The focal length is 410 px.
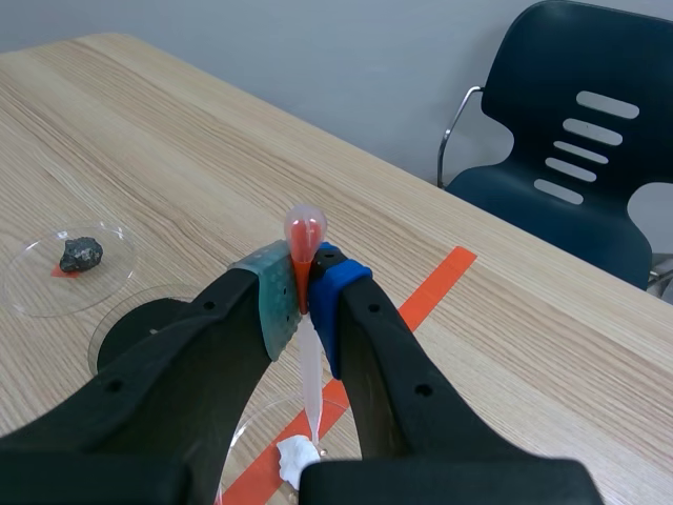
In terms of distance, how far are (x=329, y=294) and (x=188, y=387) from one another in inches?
1.51

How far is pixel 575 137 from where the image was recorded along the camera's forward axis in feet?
2.76

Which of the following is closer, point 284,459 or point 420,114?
point 284,459

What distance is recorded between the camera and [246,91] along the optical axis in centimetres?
105.6

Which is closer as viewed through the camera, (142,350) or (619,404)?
(142,350)

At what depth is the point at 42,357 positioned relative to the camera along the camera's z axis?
0.26 m

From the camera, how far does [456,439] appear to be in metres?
0.05

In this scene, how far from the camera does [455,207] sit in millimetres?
403

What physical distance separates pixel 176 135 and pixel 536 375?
0.43 meters

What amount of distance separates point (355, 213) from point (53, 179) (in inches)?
11.56

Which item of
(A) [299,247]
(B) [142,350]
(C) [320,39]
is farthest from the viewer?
(C) [320,39]

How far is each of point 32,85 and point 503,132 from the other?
92.4 cm

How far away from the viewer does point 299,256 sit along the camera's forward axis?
0.10 m

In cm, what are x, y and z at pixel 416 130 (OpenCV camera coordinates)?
(18.8, -30.4, 104.5)

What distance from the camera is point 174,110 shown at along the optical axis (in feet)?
1.65

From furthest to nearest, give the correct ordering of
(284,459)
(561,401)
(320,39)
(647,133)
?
(320,39) → (647,133) → (561,401) → (284,459)

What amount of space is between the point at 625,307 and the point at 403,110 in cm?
79.5

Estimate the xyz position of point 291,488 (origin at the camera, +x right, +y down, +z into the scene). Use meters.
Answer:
(-0.028, 0.128, 0.219)

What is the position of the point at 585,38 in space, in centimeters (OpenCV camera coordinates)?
(43.1, -37.8, 72.3)

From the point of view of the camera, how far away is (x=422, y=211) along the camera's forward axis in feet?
1.30

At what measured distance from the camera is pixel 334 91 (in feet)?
3.33

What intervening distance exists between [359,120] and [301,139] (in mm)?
626

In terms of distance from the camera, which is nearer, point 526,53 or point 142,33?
point 526,53
